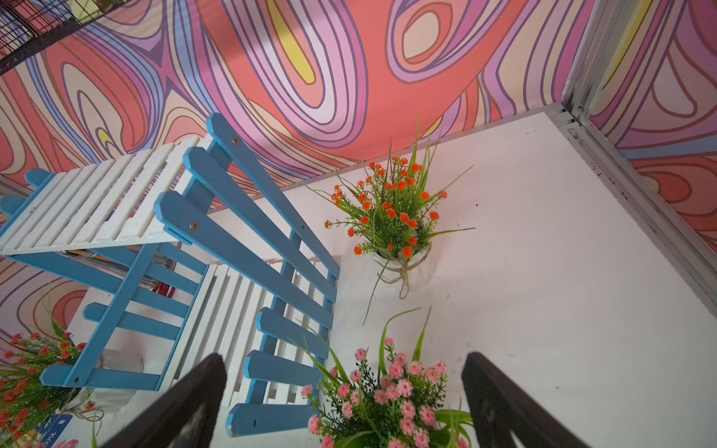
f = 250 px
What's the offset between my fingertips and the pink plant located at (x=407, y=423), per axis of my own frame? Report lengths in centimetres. right: 4.2 centimetres / down: 10.8 centimetres / forward: 3.7 centimetres
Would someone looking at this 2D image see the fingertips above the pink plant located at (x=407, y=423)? yes
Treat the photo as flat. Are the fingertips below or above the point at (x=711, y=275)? below
